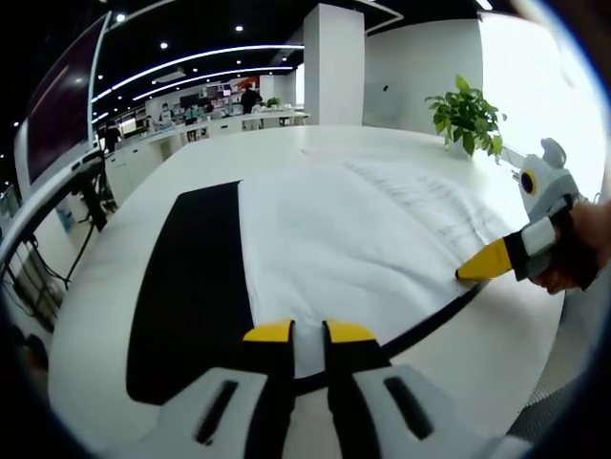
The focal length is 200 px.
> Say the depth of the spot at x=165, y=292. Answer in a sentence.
The picture puts the spot at x=165, y=292 at a depth of 13.9 centimeters.
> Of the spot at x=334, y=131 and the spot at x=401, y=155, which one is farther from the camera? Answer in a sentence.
Of the spot at x=401, y=155 and the spot at x=334, y=131, the more remote from the camera is the spot at x=334, y=131.
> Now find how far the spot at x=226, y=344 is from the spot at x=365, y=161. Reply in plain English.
Straight-line distance, the spot at x=365, y=161 to the spot at x=226, y=344: 43.2 centimeters.
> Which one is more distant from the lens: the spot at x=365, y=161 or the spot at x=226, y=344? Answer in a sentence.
Between the spot at x=226, y=344 and the spot at x=365, y=161, the one that lies farther from the camera is the spot at x=365, y=161.
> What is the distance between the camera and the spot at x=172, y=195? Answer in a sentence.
The spot at x=172, y=195 lies at roughly 30.2 centimeters from the camera.
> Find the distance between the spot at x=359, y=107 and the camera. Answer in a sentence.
The spot at x=359, y=107 has a depth from the camera of 259.9 centimeters.
